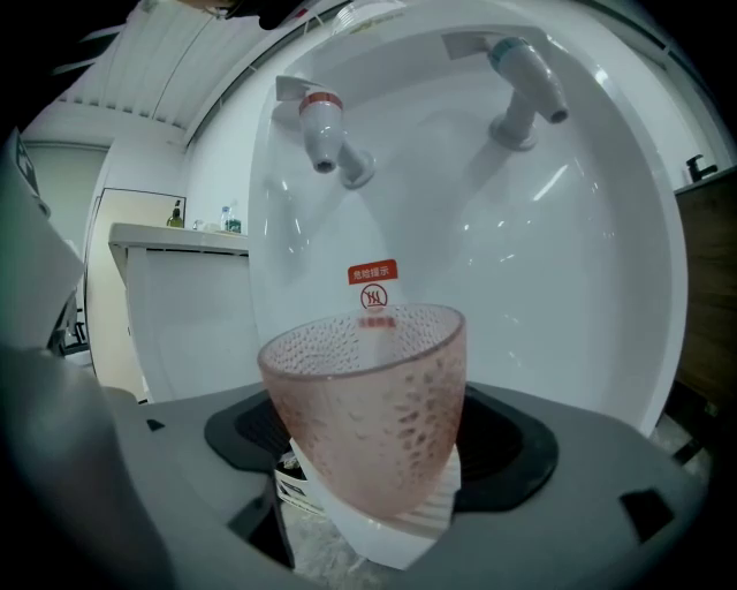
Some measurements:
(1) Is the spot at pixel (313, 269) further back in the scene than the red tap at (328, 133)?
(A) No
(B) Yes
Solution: B
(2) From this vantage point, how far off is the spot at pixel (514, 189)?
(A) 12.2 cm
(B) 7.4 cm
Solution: B
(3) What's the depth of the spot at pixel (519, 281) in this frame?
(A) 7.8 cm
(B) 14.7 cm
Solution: A
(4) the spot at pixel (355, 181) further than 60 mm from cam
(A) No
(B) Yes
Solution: B
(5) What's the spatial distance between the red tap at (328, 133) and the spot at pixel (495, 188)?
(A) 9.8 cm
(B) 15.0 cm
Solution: A
